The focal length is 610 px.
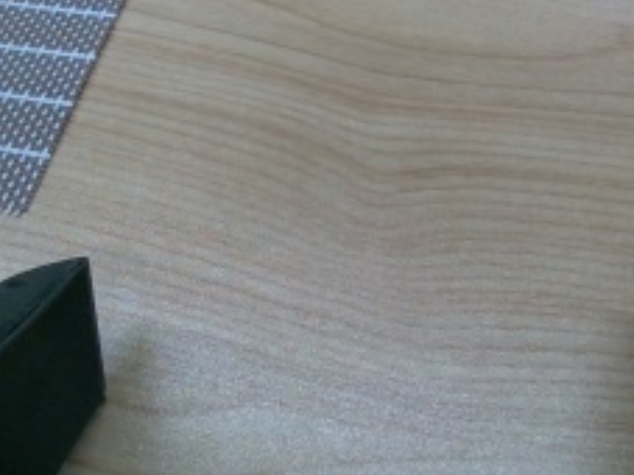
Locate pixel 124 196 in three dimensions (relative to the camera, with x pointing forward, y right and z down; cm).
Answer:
(11.5, -3.6, -0.8)

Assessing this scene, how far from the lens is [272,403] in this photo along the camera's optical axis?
0.317 feet

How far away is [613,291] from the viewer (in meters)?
0.104

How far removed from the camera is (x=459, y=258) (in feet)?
0.353

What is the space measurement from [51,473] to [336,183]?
0.067 metres

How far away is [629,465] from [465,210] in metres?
0.049

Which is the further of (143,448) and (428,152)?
(428,152)

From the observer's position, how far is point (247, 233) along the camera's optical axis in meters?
0.111

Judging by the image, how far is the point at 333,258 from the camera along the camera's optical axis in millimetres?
108

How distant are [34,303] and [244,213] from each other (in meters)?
0.047

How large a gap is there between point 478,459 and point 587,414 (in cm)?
1.9

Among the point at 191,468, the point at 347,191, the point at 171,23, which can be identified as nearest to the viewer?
the point at 191,468

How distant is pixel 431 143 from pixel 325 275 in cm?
3.5

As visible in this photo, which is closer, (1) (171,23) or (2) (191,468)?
(2) (191,468)

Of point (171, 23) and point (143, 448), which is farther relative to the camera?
point (171, 23)

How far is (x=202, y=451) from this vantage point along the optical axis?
94 mm

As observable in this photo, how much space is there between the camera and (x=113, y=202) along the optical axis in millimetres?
114

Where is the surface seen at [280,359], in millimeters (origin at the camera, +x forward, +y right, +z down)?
(100, -6, 20)

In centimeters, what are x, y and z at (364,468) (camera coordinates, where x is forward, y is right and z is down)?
(9.2, 0.7, 3.5)

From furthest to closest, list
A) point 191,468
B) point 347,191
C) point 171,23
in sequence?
point 171,23, point 347,191, point 191,468

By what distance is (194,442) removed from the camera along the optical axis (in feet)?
0.309

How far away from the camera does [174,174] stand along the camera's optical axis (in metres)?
0.116

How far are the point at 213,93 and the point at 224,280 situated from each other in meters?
0.042
